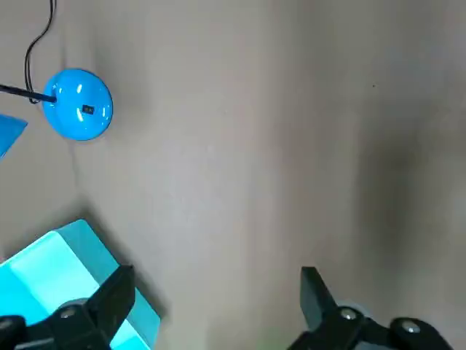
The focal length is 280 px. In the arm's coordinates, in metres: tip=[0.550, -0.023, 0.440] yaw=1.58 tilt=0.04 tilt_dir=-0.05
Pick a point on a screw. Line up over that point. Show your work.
Screw: at (408, 324)
Spot straight below the gripper: (234, 168)
Error right in the picture: about 0.065 m
Error up in the picture: about 0.014 m, ignoring height (the point only appears below the landing spot because of the viewpoint)
Picture right, in the arm's axes = (cos(yaw), sin(yaw)) = (cos(1.58), sin(1.58)) = (-0.009, 1.000)
Picture up, in the arm's axes = (-sin(yaw), cos(yaw)) = (-1.000, -0.009)
Move = error right * picture right + error up * picture up = 0.065 * (-0.009, 1.000) + 0.014 * (-1.000, -0.009) = (-0.015, 0.065) m
Target = tip + move = (0.550, -0.023) + (-0.015, 0.065) = (0.535, 0.042) m
Distance to move = sqrt((-0.015)^2 + 0.065^2) = 0.067 m
Already lined up (within 0.02 m)? 0.067 >= 0.02, so no
